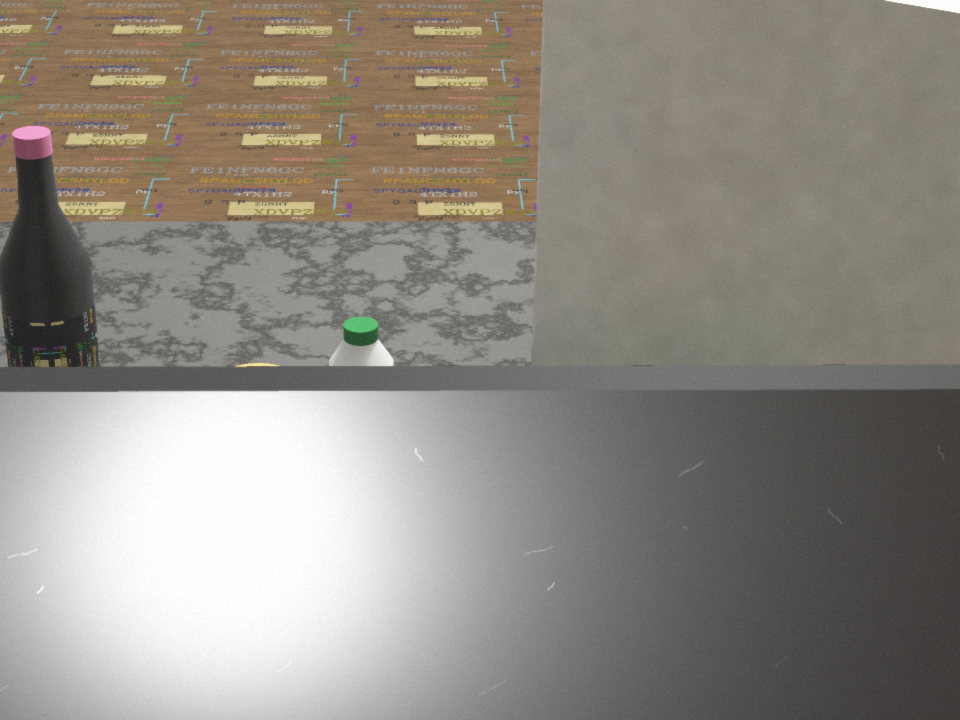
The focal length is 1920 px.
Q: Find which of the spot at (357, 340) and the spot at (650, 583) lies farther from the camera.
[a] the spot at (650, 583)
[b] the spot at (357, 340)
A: b
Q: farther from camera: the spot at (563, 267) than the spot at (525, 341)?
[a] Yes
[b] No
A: b
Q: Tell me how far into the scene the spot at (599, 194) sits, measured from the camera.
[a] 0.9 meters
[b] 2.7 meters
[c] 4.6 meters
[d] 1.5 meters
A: d
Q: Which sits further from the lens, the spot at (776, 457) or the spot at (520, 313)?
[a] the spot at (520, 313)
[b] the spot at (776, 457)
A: a
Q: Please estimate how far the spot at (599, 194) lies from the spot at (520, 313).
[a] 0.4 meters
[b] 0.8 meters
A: a
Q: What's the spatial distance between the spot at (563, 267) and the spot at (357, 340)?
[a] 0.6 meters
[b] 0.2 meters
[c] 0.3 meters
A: b
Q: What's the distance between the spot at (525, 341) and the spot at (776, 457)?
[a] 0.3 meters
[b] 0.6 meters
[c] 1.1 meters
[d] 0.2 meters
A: c
